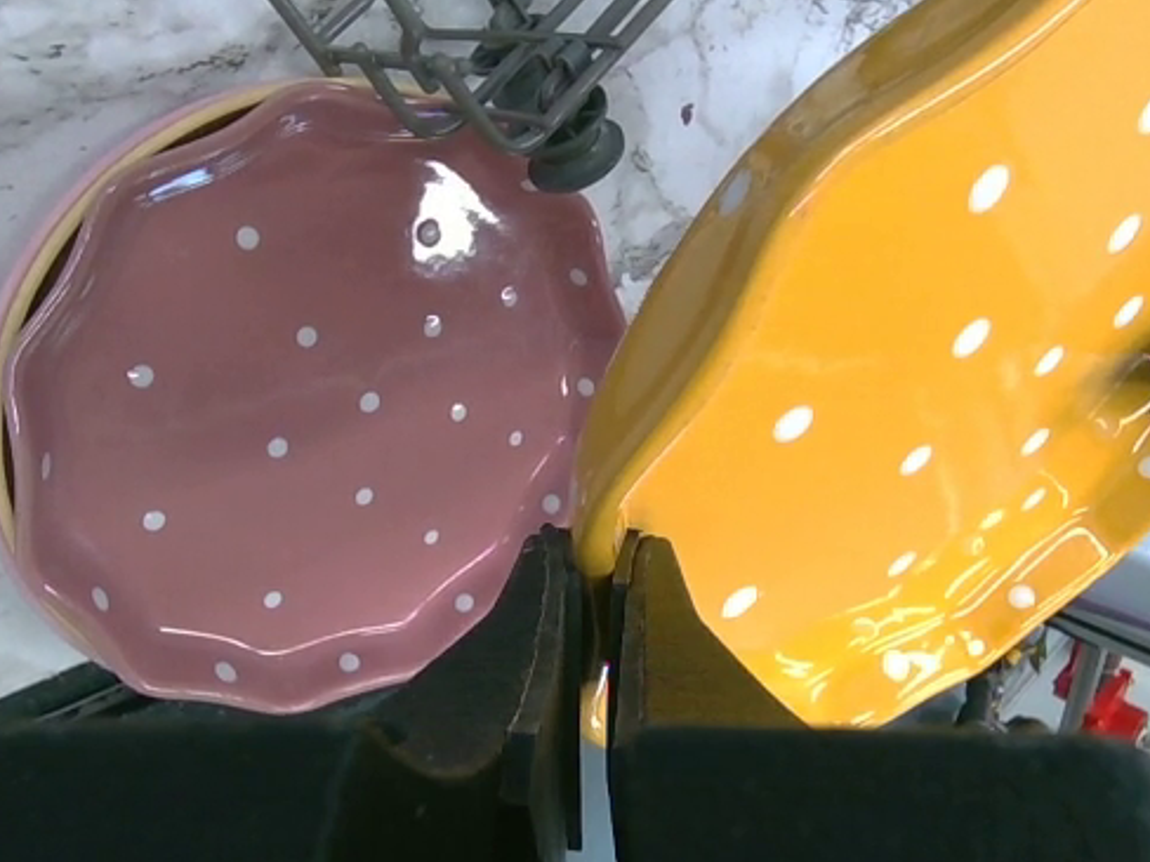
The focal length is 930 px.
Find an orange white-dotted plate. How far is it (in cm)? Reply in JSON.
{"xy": [882, 392], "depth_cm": 17.7}
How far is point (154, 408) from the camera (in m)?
0.25
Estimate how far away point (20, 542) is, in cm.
22.7
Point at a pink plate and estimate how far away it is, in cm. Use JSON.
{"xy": [309, 359], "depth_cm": 27.4}
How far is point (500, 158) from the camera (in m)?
0.28
